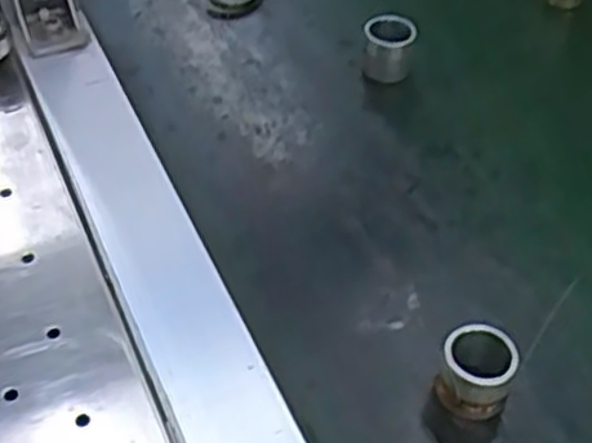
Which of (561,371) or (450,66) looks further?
(450,66)

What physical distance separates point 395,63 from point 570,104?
8.8cm

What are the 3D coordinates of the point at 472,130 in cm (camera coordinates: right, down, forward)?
(8.1, -4.1, 40.7)

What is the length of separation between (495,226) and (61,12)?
23.3 centimetres

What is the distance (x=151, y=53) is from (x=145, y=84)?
0.023m

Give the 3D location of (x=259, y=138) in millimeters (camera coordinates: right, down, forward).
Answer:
(-16, -38, 403)

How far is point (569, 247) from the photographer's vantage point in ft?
1.202

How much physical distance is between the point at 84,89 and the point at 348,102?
0.126 m

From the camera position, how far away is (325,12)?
1.535ft

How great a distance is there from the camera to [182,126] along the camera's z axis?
40.5 cm

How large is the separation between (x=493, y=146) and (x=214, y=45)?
0.485ft

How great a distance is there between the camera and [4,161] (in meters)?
0.380

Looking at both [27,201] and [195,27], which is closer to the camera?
[27,201]

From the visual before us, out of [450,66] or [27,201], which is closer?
[27,201]

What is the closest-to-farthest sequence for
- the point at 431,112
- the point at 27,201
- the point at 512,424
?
the point at 512,424 < the point at 27,201 < the point at 431,112

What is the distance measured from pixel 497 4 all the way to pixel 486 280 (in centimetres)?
21.5

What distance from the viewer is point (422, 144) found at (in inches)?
15.85

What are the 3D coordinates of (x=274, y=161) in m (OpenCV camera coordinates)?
(-0.010, -0.026, 0.393)

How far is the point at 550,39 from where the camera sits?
1.586 feet

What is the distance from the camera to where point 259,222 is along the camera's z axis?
0.362m

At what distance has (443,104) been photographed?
41.9 centimetres

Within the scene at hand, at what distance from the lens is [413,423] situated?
1.010 ft

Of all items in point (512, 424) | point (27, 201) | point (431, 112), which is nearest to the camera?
point (512, 424)
